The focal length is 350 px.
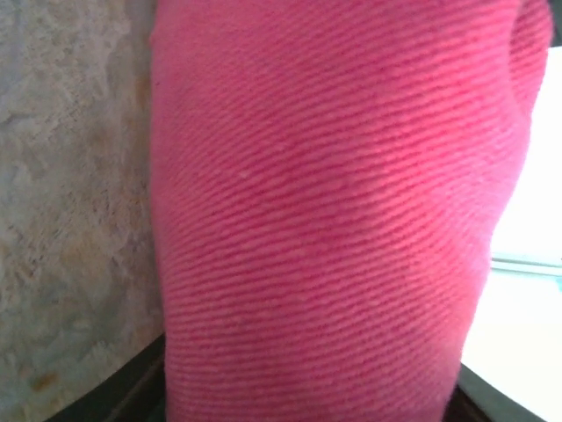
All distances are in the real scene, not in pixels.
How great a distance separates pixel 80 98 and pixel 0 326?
0.054 m

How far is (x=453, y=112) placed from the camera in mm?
55

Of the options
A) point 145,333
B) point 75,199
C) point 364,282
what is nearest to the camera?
point 364,282

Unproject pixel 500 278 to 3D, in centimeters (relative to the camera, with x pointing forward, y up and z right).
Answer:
(71.0, -13.7, 44.7)

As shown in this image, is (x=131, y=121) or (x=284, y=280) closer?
(x=284, y=280)

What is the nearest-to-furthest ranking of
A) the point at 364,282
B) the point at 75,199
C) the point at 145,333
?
the point at 364,282 < the point at 75,199 < the point at 145,333

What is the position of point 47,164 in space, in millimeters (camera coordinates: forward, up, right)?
(78, 11, -54)

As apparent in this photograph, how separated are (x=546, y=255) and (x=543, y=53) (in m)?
0.774

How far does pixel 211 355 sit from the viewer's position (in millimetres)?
65

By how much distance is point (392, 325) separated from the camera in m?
0.060

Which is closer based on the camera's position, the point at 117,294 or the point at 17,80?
the point at 17,80

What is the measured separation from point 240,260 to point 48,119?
0.186 feet

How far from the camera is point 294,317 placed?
0.198ft

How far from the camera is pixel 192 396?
0.219 feet

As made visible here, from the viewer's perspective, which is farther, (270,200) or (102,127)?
(102,127)

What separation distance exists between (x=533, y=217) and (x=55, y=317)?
0.722 m

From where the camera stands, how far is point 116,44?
91 millimetres

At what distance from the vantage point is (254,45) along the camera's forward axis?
63 millimetres

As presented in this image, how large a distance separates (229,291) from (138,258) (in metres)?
0.050

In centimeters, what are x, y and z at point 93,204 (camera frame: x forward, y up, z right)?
(8.8, 0.2, -4.9)

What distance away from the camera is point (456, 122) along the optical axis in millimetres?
56

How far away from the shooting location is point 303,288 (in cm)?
6.0

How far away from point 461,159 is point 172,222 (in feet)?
0.180
